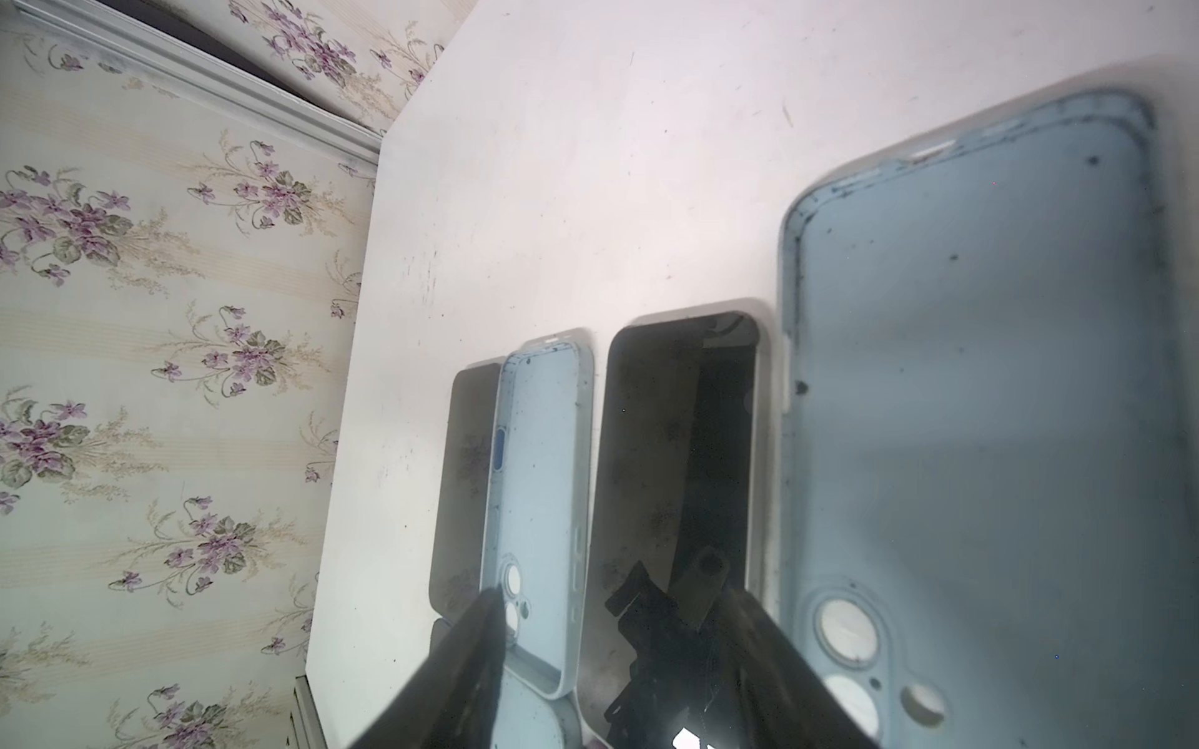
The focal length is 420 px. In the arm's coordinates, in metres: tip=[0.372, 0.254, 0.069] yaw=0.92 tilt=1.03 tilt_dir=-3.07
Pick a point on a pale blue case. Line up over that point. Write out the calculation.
Pale blue case: at (973, 422)
Going straight down, the gripper lands at: (736, 571)
Gap right in the image ≈ 0.062 m
Gap up in the image ≈ 0.039 m
Image right, in the arm's axes = (cos(yaw), sin(yaw)) = (cos(0.92), sin(0.92)) = (0.606, 0.796)
Image up, in the arm's axes = (-sin(yaw), cos(yaw)) = (-0.796, 0.606)
Move = gap right × image right + gap up × image up = 0.062 × (0.606, 0.796) + 0.039 × (-0.796, 0.606) = (0.007, 0.073) m
Goal = tip + move = (0.372, 0.254) + (0.007, 0.073) = (0.379, 0.327) m
Distance to move = √(0.007² + 0.073²) = 0.073 m
Already lined up (within 0.02 m)? 0.073 ≥ 0.02, so no
